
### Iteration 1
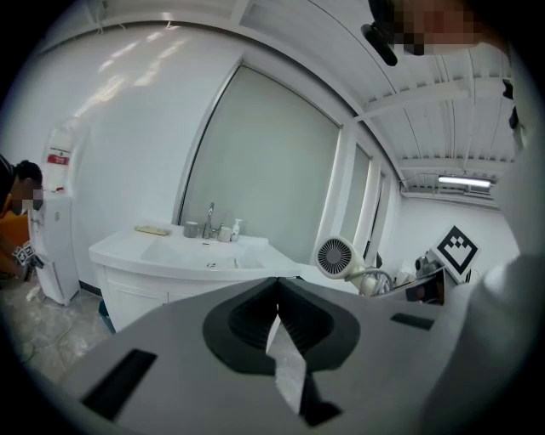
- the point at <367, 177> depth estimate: 2.14 metres
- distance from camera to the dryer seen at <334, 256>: 0.19 metres

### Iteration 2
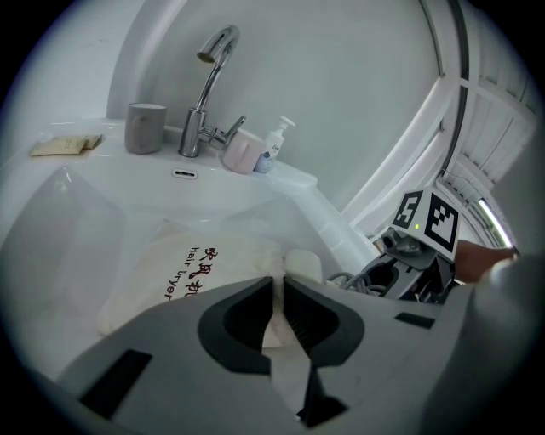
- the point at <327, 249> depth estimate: 0.30 metres
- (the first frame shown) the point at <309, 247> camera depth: 1.60 metres
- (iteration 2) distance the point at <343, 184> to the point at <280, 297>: 1.03 metres
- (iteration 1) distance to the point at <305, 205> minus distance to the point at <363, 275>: 1.30 metres
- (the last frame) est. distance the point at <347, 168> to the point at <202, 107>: 0.89 metres
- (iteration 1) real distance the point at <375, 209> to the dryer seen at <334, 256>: 3.25 metres
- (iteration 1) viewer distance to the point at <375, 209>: 2.54 metres
